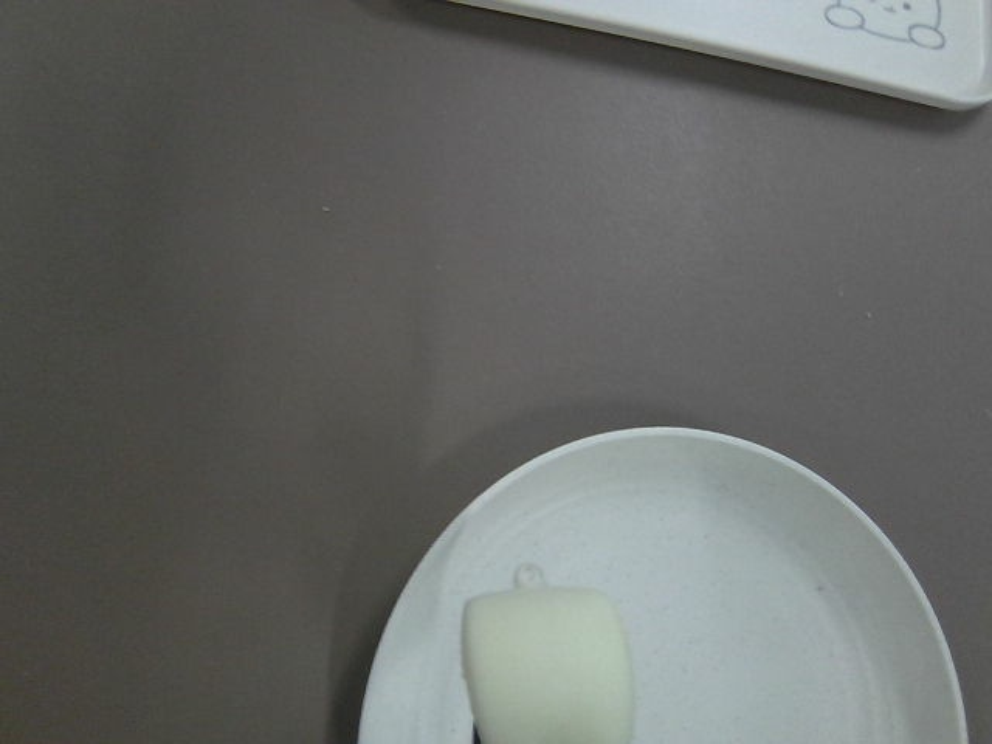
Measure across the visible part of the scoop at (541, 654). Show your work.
Actual span ≈ 3.2 cm
Edges: (462, 654), (628, 654)
Apparent span = 628 − 462 = 166 px
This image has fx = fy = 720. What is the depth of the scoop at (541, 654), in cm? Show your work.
Depth = focal length × actual span ÷ apparent span = 720 × 3.2 ÷ 166 = 13.9 cm
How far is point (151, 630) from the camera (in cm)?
23.8
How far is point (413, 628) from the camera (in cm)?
22.8
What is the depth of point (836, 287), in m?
0.300
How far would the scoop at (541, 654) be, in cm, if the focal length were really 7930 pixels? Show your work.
Depth = focal length × actual span ÷ apparent span = 7930 × 3.2 ÷ 166 = 152.9 cm
